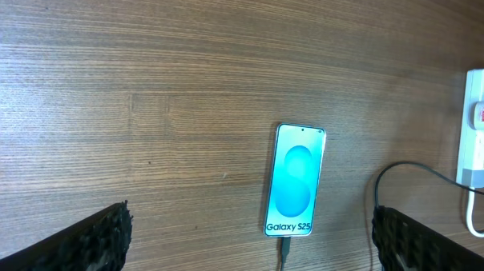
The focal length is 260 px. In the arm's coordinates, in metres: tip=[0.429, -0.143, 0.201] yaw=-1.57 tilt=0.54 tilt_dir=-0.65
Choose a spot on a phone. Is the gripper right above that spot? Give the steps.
Phone: pixel (300, 139)
Spot straight below the gripper: (191, 150)
Gap right in the picture ≈ 0.136 m
Gap up in the picture ≈ 0.012 m
Picture right, in the arm's axes = (cos(yaw), sin(yaw)) = (cos(-1.57), sin(-1.57)) = (0.001, -1.000)
Picture up, in the arm's axes = (-sin(yaw), cos(yaw)) = (1.000, 0.001)
Move = gap right · picture right + gap up · picture up = 0.136 · (0.001, -1.000) + 0.012 · (1.000, 0.001) = (0.012, -0.136) m
Goal = tip + move = (0.429, -0.143) + (0.012, -0.136) = (0.441, -0.279) m
Length of the move = √(0.012² + (-0.136)²) = 0.137 m
Lined up (within 0.02 m)? 0.137 ≥ 0.02, so no
